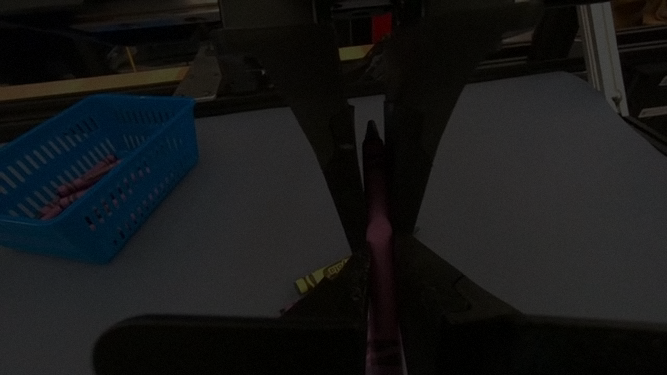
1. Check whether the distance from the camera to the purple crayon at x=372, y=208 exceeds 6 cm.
yes
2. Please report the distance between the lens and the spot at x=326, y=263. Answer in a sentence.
Its depth is about 21.9 cm.
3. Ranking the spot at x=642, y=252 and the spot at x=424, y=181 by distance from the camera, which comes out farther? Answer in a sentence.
The spot at x=642, y=252 lies farther out.
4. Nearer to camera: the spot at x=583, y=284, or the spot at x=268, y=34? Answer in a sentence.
That's the spot at x=268, y=34.
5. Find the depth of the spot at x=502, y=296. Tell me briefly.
About 19.3 cm from the camera.
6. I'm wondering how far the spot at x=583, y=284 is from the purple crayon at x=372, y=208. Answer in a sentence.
They're about 16.6 cm apart.
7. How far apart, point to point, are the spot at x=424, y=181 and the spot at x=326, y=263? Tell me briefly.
Estimated: 13.0 cm.
